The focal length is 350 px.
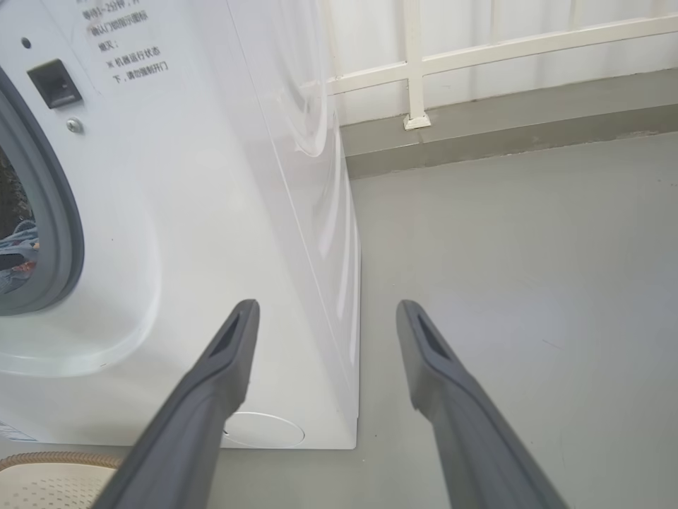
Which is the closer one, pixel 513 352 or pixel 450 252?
pixel 513 352

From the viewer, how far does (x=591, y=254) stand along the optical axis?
1.930 feet

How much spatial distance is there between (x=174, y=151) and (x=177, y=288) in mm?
102

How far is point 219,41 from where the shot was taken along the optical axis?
5.95 inches

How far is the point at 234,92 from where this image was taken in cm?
16.4

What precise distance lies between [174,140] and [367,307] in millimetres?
475

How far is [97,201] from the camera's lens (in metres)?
0.213

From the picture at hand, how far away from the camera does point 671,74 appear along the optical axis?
0.884 m

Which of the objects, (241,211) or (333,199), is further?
(333,199)

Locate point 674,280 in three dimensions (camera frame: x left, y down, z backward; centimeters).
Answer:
(-49.4, 3.8, -51.9)

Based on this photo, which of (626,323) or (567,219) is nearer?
(626,323)

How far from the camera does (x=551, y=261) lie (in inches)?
23.49

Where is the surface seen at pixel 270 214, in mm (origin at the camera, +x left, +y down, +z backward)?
(39, -23, -198)

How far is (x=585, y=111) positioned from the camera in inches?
32.46

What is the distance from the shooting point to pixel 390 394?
0.473 m

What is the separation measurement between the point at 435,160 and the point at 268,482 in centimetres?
77.4

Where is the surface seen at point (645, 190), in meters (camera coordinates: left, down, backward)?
(-0.591, -0.123, -0.682)

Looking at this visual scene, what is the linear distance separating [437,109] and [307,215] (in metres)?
0.856

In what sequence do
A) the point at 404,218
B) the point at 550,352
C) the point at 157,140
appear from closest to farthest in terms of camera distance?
the point at 157,140 → the point at 550,352 → the point at 404,218

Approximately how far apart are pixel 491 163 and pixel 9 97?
0.889 m

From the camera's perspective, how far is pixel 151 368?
0.301m

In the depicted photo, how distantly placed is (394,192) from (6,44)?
76.0cm

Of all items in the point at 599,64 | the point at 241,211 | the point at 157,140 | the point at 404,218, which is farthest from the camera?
the point at 599,64
